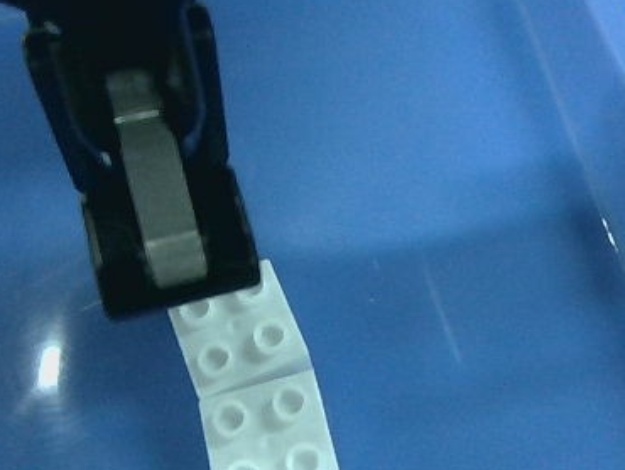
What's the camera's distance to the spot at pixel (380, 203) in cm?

Around 26.0 centimeters.

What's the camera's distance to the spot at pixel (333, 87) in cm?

Around 28.2 centimeters.

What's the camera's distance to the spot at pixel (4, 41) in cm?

Around 29.8 centimeters.

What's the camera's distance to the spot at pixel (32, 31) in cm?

Around 13.8 centimeters.

